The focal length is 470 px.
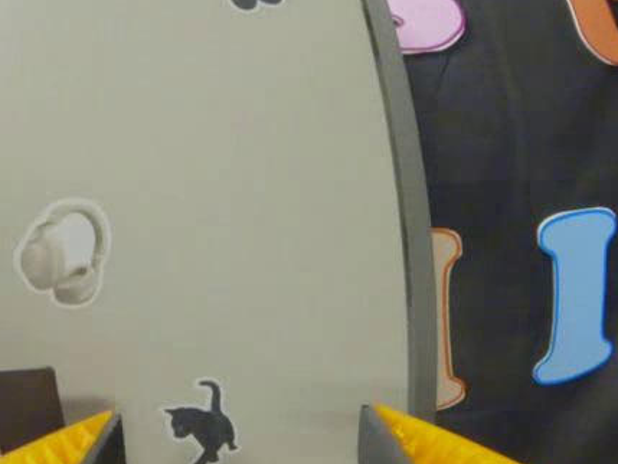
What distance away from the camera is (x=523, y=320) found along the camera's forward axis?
0.671 metres

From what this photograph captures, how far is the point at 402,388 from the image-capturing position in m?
0.266

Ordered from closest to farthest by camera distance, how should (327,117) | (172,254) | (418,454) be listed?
(418,454)
(172,254)
(327,117)

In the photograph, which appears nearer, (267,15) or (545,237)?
(267,15)

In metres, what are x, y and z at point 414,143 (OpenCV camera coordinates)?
(0.068, -0.063, 0.283)

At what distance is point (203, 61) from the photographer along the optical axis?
226 millimetres

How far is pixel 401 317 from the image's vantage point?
10.64 inches

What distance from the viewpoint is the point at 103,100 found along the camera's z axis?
0.651ft

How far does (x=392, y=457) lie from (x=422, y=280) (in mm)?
166

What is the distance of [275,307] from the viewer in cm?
23.3

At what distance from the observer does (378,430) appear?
5.44 inches

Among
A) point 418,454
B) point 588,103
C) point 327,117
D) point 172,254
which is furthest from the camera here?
point 588,103

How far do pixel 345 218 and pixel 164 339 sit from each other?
121 mm

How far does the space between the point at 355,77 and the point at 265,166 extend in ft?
0.311

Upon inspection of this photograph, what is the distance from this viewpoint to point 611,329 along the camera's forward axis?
2.178 ft

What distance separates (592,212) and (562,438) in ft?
1.479

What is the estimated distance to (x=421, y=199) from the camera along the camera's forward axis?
0.279 metres

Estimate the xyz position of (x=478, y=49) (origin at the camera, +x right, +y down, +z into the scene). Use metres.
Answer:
(0.282, -0.322, 0.653)

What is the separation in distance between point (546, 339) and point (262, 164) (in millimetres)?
647

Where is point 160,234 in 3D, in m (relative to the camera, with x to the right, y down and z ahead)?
(-0.069, 0.001, 0.208)

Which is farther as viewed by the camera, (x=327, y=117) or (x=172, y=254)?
(x=327, y=117)

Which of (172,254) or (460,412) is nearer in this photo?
(172,254)

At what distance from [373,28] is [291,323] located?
0.224 m
